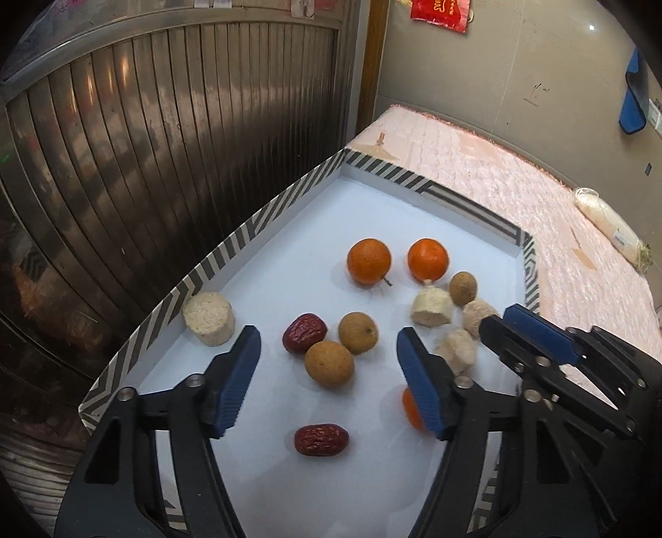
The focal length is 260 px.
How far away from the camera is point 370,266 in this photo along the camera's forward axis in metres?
0.167

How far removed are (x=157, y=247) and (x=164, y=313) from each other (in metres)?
0.180

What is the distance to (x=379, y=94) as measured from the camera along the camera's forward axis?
64.7cm

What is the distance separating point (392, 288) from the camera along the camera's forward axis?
18.7 centimetres

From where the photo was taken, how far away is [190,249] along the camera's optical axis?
0.321 meters

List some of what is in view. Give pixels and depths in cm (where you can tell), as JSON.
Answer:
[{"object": "ribbed metal shutter", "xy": [166, 145], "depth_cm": 21.3}, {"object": "white striped-rim tray", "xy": [265, 219], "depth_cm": 18.6}, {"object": "brown round fruit", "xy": [330, 364], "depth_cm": 12.7}, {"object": "small orange", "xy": [412, 408]}, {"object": "red date", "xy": [305, 333], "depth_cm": 14.2}, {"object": "beige cylinder", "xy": [209, 319], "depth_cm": 13.9}]

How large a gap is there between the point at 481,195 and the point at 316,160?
42.0 cm

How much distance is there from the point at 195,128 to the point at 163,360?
25.7 cm

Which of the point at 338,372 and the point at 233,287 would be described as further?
the point at 233,287

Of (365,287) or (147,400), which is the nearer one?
(147,400)

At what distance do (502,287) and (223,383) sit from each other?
23.4 centimetres

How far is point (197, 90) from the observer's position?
0.210 metres

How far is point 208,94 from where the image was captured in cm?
22.8

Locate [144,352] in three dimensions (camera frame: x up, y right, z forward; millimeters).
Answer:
(-49, -110, 118)

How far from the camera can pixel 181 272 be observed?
0.319m

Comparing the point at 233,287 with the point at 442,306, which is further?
the point at 233,287

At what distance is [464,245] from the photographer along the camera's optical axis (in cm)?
22.4

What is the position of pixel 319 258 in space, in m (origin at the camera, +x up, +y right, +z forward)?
(0.009, -0.007, 0.199)
